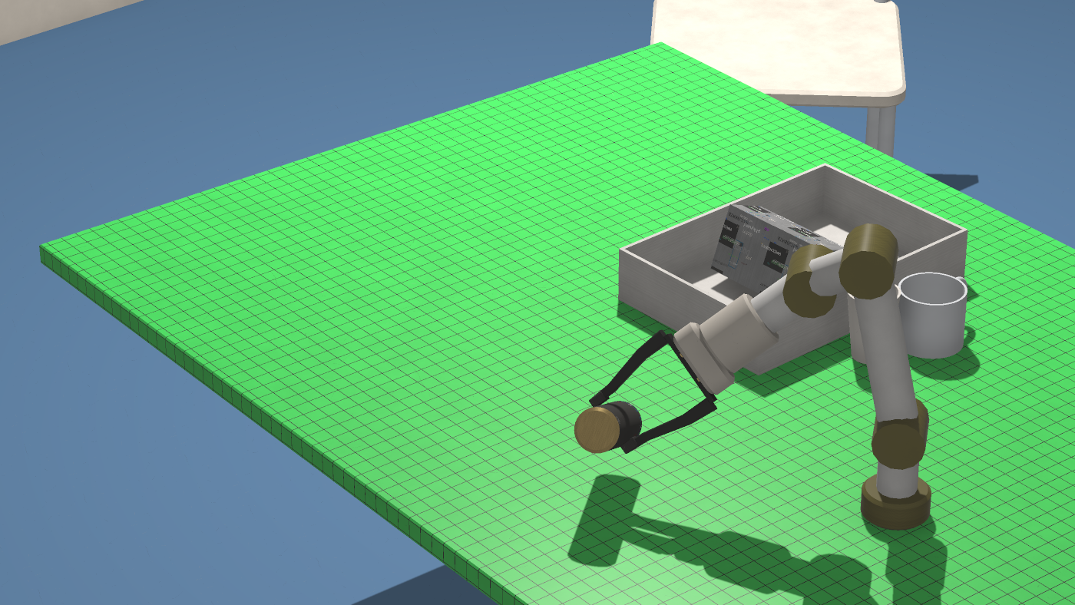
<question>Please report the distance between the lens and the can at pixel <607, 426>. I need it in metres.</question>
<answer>3.41 meters or so.</answer>
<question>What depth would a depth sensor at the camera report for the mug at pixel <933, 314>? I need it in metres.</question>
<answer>That's 3.75 meters.</answer>
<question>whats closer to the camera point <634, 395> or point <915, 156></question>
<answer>Point <634, 395> is the nearer one.</answer>
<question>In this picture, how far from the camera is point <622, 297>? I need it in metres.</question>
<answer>Somewhere near 3.91 meters.</answer>
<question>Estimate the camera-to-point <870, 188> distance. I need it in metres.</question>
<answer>It's 4.04 meters away.</answer>
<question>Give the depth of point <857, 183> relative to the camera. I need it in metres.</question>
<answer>4.05 meters.</answer>
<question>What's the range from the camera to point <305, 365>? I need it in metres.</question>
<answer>3.77 meters from the camera.</answer>
